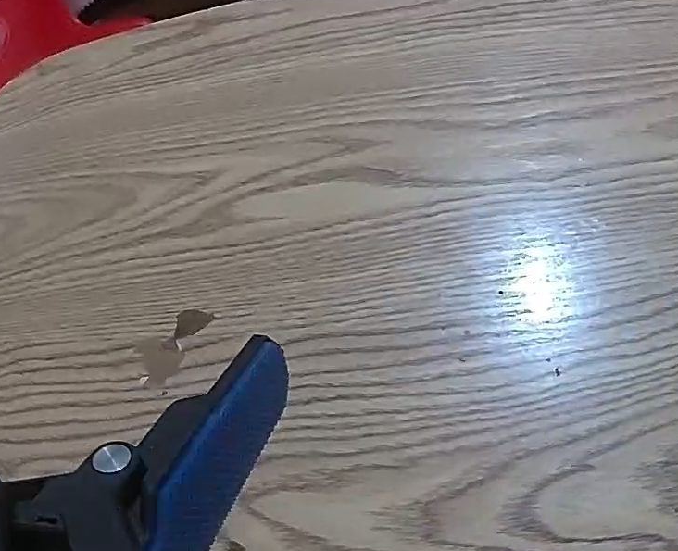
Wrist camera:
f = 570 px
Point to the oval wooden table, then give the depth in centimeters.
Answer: column 592, row 100, 26.3 centimetres
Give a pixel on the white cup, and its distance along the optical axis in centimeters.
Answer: not visible
